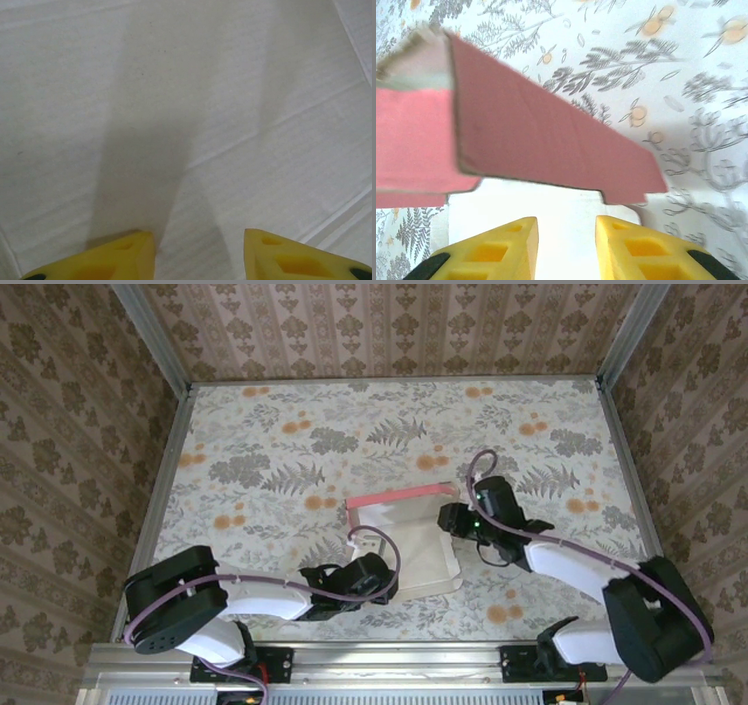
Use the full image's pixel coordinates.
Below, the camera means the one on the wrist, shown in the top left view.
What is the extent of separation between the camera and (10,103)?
9.0 cm

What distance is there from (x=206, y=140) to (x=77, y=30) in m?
0.065

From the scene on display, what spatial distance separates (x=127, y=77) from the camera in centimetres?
10.5

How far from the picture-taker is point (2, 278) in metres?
0.081

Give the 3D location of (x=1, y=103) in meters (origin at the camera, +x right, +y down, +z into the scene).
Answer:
(-0.061, -0.012, 0.089)

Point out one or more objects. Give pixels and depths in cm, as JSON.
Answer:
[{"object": "white panel", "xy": [175, 103], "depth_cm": 11.0}]

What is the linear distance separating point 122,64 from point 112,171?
42 mm

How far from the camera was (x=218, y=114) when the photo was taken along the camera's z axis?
0.115 meters

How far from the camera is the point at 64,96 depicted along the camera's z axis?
3.77 inches

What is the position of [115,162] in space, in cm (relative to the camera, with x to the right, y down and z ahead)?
(-2.6, 0.8, 9.8)

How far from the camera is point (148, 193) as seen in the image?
0.100 metres

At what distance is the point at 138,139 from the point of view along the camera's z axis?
0.335 ft

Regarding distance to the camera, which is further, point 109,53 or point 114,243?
point 109,53

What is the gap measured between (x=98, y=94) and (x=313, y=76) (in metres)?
0.108

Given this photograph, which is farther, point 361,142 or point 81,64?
point 361,142

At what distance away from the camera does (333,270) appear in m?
0.062

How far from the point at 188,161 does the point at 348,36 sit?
0.412ft

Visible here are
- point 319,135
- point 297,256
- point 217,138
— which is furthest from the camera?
point 319,135
